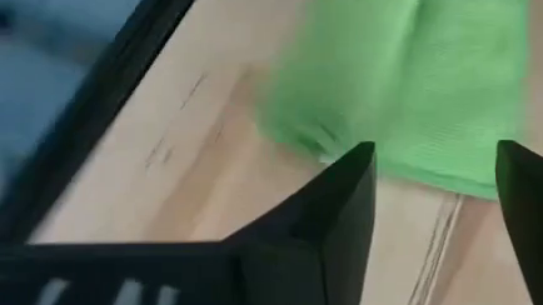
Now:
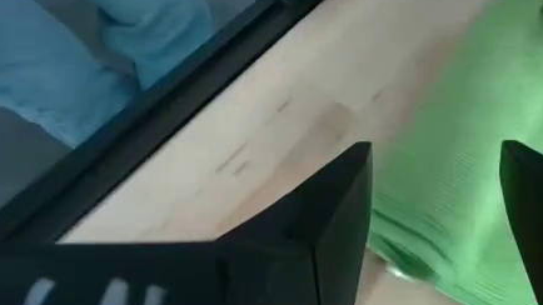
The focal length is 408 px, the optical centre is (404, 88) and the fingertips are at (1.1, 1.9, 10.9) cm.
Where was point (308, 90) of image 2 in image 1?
[219, 60]
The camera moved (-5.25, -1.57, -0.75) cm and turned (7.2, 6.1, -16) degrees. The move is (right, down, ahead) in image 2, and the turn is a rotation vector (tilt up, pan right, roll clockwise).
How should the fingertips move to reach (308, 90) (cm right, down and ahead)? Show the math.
In image 1: (219, 60)
Lens distortion: small
With the camera's turn undone = (219, 60) rotated by (-7.2, -6.1, 16) degrees = (175, 52)
Shift in x = 175 - 308 = -133 px
Pixels from centre = 175 - 404 = -229 px
Depth = (focal length · move right - pixels from centre · move ahead) / shift = (408 · (-5.25) - (-229) · (-0.75)) / (-133) = (-2142 - 171.75) / (-133) = -2313.75 / (-133) = 17.4 cm
Right of the camera = (x - centre x) · depth / focal length = (308 - 404) · 17.4 / 408 = -4.1 cm
Down from the camera = (y - centre y) · depth / focal length = (90 - 88) · 17.4 / 408 = 0.1 cm
From the fingertips = (right, down, depth) - fingertips = (-4.1, 0.1, 17.4) - (1.1, 1.9, 10.9) = (-5.2, -1.8, 6.5) cm
Would closing now pinch that exact spot? no
